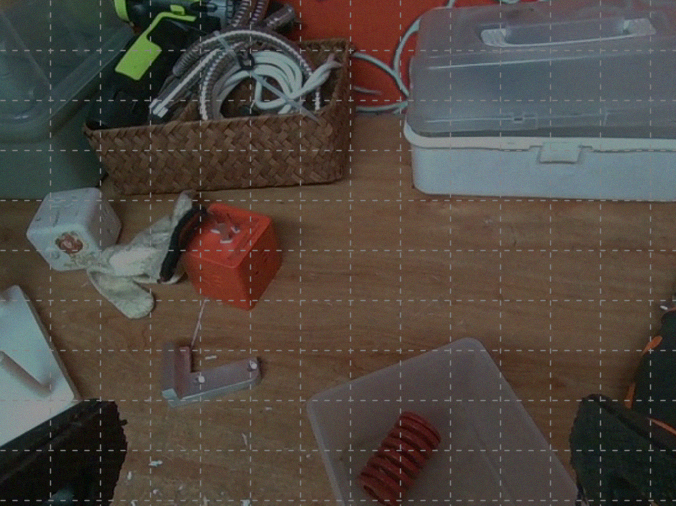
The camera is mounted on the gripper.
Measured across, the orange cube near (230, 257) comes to 7.8 cm.
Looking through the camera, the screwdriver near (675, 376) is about 29.3 cm away.
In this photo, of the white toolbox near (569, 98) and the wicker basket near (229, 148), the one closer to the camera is the white toolbox.
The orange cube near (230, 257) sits 37.2 cm from the camera.
